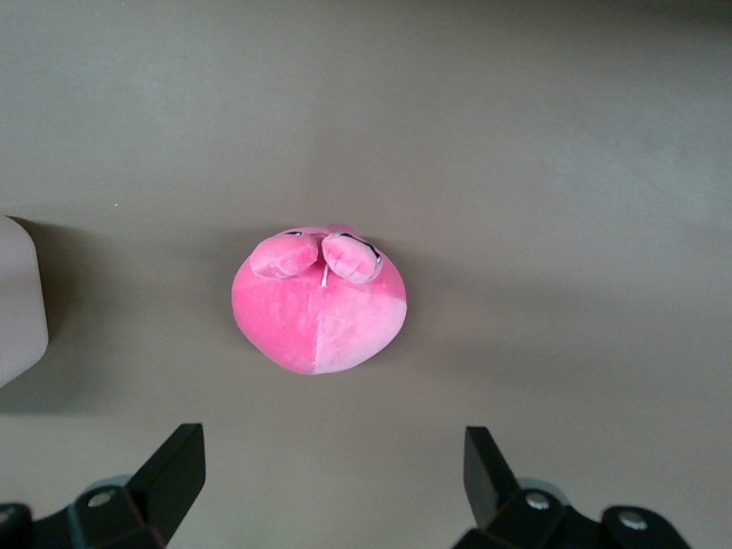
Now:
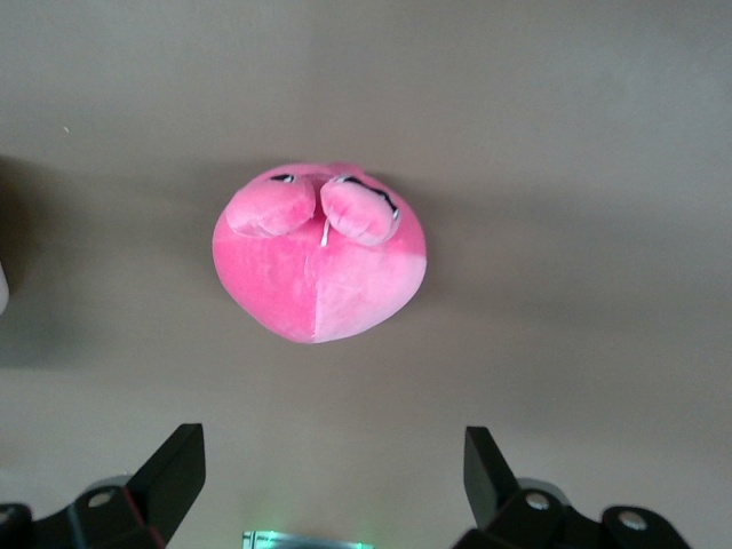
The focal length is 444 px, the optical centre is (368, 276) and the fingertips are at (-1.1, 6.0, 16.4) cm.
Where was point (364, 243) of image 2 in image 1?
[355, 281]
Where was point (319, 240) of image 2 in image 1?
[320, 282]
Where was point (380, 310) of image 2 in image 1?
[369, 344]
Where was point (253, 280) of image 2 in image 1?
[265, 317]
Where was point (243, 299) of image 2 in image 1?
[255, 335]
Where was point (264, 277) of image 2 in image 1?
[275, 314]
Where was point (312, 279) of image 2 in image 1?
[314, 312]
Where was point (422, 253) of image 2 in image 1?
[403, 297]
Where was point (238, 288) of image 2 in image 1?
[252, 325]
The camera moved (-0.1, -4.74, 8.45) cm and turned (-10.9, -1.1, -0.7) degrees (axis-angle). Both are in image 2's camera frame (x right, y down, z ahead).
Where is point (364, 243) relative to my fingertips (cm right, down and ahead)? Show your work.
Same point in image 1: (355, 281)
Lens distortion: small
Corrected for the turn = (355, 281) rotated by (10.9, 1.1, 0.7) degrees = (364, 196)
Parallax in y = 196 − 243 = -47 px
Pixels from centre = 196 − 276 = -80 px
Depth = (focal length × move down − pixels from centre × move ahead) ÷ parallax = (444 × (-4.74) − (-80) × 8.45) ÷ (-47) = (-2104.56 − (-676)) ÷ (-47) = -1428.56 ÷ (-47) = 30.4 cm
Right of the camera = (x − centre x) × depth ÷ focal length = (364 − 368) × 30.4 ÷ 444 = -0.3 cm
Down from the camera = (y − centre y) × depth ÷ focal length = (243 − 276) × 30.4 ÷ 444 = -2.3 cm
From the fingertips = (right, down, depth) − fingertips = (-0.3, -2.3, 30.4) − (-1.1, 6.0, 16.4) = (0.8, -8.3, 14.0) cm
If I closed now, would that point be between the fingertips? no
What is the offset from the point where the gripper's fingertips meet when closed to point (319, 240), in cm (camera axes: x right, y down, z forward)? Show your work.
Same point in image 1: (320, 282)
Lens distortion: small
Corrected for the turn = (320, 282) rotated by (10.9, 1.1, 0.7) degrees = (328, 196)
Parallax in y = 196 − 240 = -44 px
Pixels from centre = 196 − 276 = -80 px
Depth = (focal length × move down − pixels from centre × move ahead) ÷ parallax = (444 × (-4.74) − (-80) × 8.45) ÷ (-44) = (-2104.56 − (-676)) ÷ (-44) = -1428.56 ÷ (-44) = 32.5 cm
Right of the camera = (x − centre x) × depth ÷ focal length = (319 − 368) × 32.5 ÷ 444 = -3.6 cm
Down from the camera = (y − centre y) × depth ÷ focal length = (240 − 276) × 32.5 ÷ 444 = -2.6 cm
From the fingertips = (right, down, depth) − fingertips = (-3.6, -2.6, 32.5) − (-1.1, 6.0, 16.4) = (-2.5, -8.6, 16.1) cm
If I closed now, would that point be between the fingertips? no
